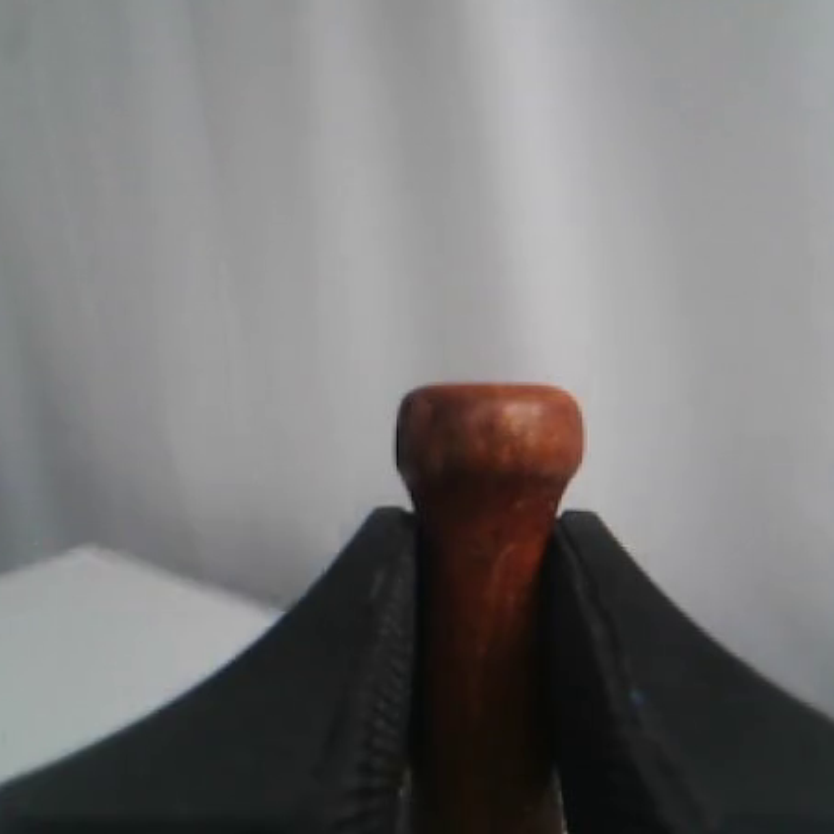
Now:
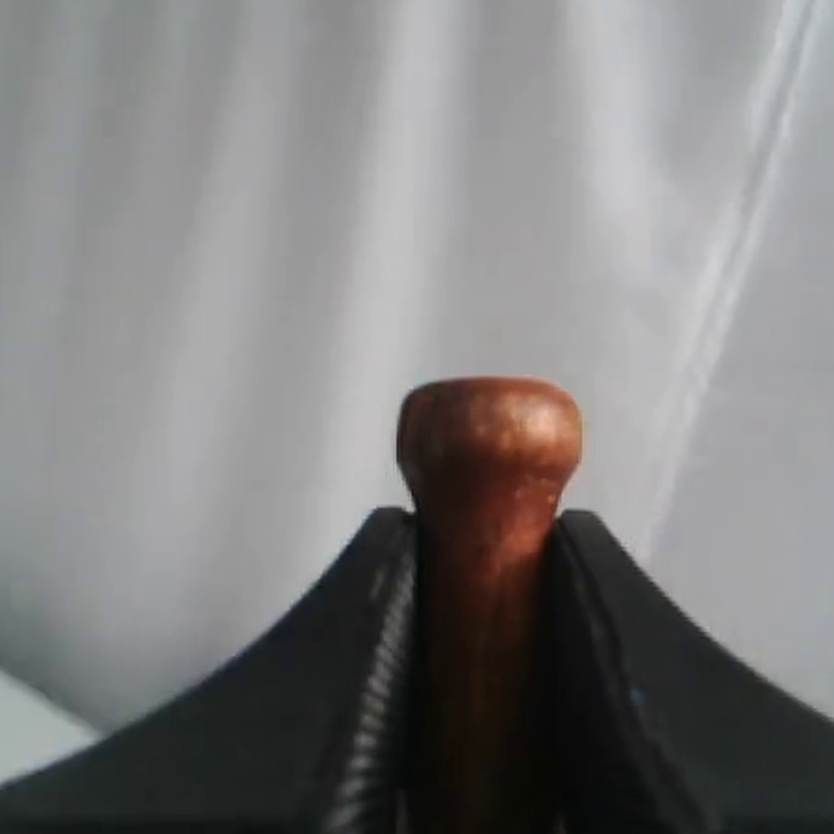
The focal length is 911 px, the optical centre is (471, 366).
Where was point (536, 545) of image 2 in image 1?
on the gripper
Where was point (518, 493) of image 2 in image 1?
moved
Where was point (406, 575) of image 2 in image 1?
on the gripper
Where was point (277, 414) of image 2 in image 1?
[454, 200]
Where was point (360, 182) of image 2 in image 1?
out of view
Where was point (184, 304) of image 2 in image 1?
[331, 124]
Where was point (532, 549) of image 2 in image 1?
on the gripper
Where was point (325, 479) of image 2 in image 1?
[523, 251]
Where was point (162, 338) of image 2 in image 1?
[320, 171]
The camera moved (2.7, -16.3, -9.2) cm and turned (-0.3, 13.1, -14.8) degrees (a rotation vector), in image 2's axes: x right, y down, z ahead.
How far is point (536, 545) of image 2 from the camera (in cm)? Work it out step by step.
Match in image 1: it moves with the camera, so can't triangulate
Estimated depth ≈ 10.6 cm
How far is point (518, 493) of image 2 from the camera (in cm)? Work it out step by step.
Match in image 1: it moved, so can't triangulate
Estimated depth ≈ 10.8 cm
